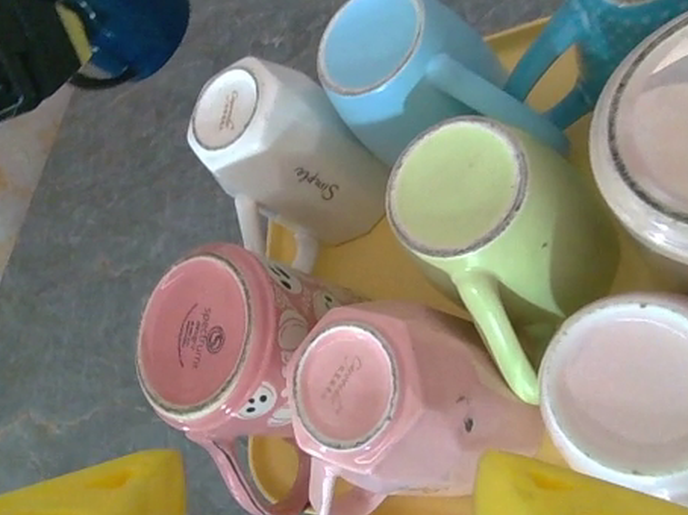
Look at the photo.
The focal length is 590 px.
Turn this photo upside down. Is the gripper then to the left or right of the pink mug located at (226, 317)?
left
Suppose the image is cut down the middle and the two halves trade places. Would the pink mug located at (226, 317) then sit in the left-hand half?
no
